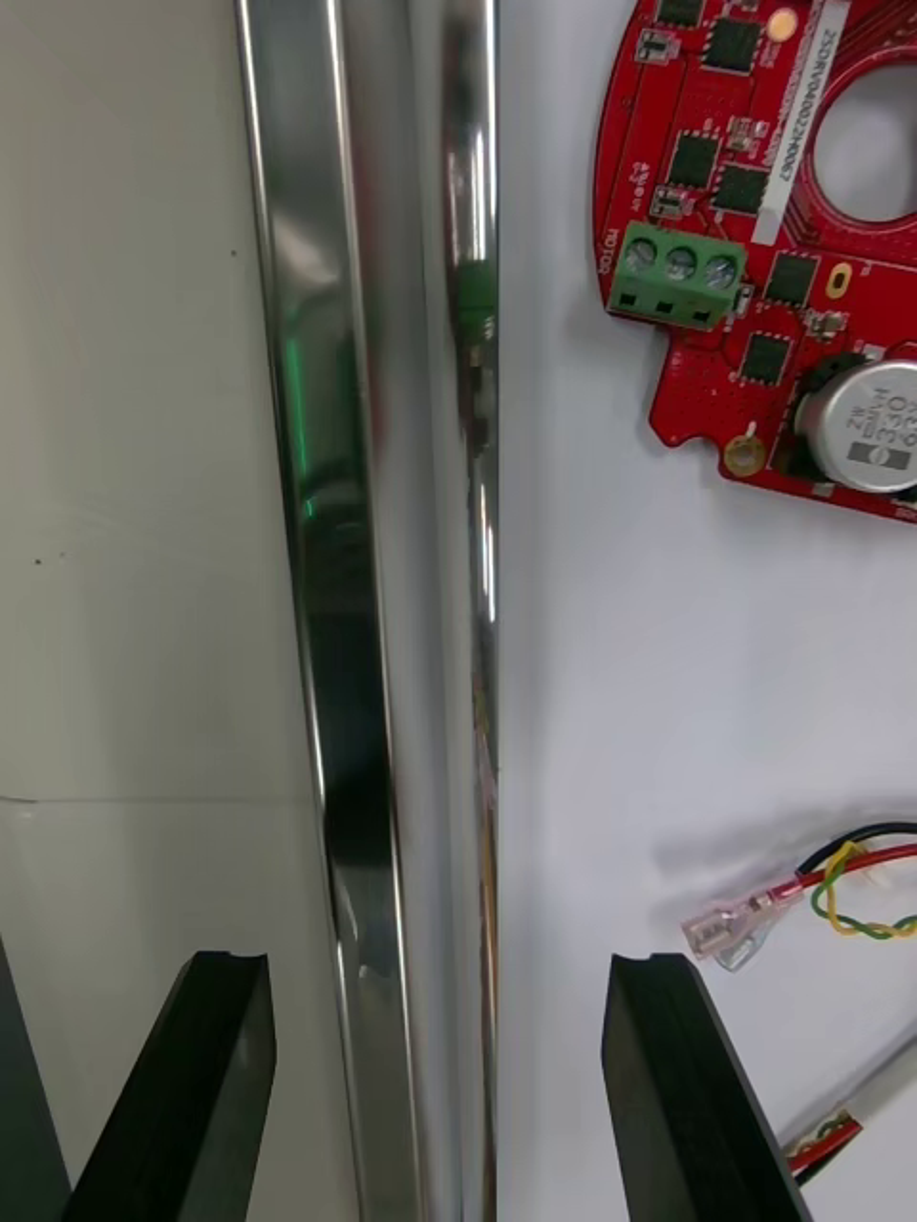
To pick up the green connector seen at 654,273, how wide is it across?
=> 1.5 cm.
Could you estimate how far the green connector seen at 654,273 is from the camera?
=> 9.4 cm.
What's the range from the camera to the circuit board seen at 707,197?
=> 10.1 cm.
